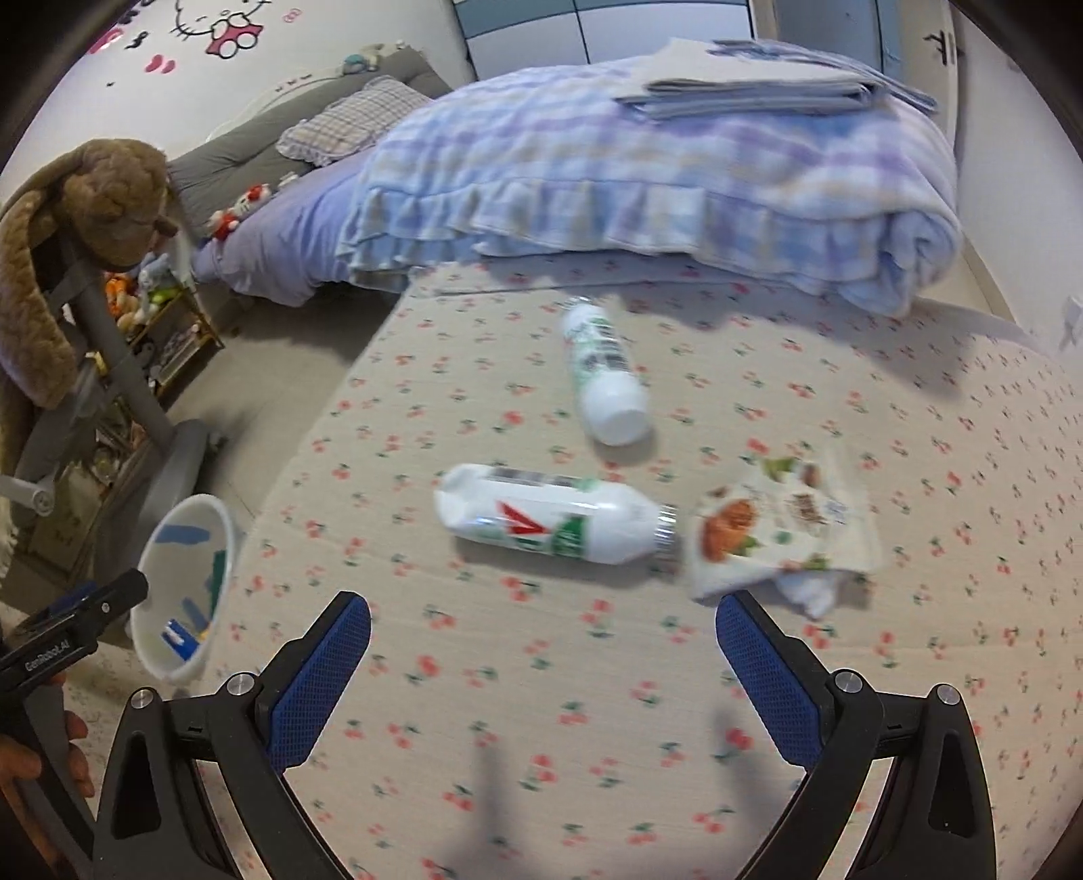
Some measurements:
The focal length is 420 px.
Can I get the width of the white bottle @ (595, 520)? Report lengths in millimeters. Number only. 36
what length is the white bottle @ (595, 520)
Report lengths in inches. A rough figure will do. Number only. 5
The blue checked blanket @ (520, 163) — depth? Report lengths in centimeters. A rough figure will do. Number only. 29
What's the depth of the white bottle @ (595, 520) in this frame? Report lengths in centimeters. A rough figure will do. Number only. 18
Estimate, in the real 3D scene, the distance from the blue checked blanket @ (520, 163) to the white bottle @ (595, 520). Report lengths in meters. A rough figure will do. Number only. 0.32
